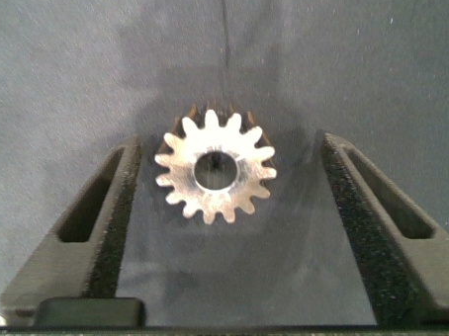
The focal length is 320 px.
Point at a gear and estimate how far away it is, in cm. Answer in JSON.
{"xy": [215, 139], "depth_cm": 10.7}
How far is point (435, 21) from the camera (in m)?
0.114
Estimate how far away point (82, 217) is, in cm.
8.8
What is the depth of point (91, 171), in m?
0.138
